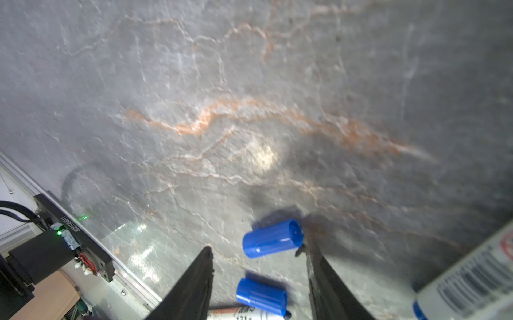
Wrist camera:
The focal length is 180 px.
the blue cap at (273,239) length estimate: 1.4 in
